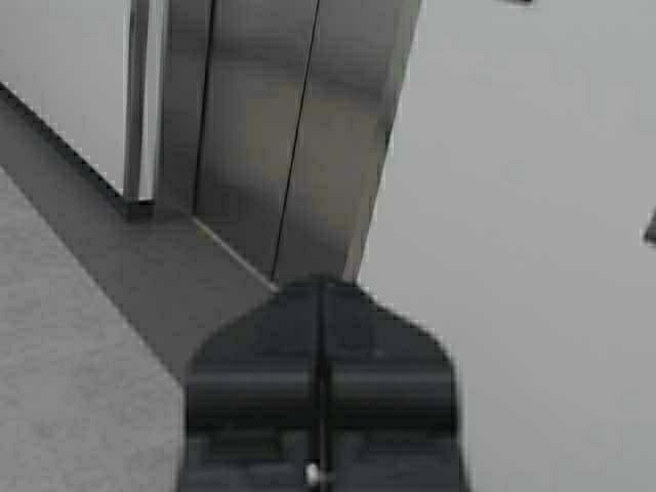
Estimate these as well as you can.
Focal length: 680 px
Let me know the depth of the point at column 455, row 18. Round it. 125 cm
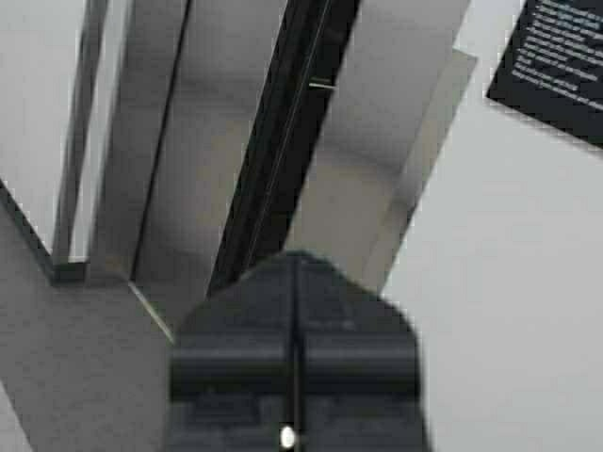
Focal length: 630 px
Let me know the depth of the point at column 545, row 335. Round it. 77 cm
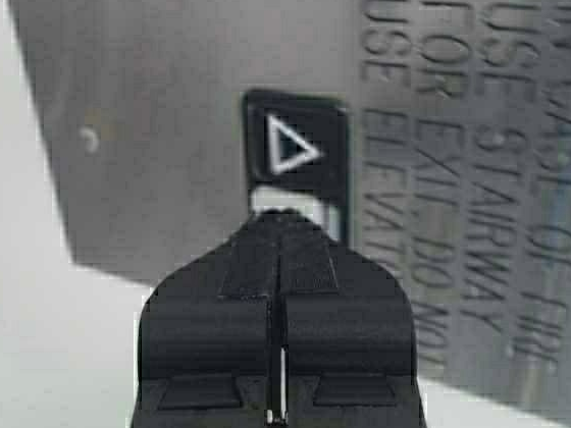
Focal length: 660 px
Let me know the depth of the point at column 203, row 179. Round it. 23 cm
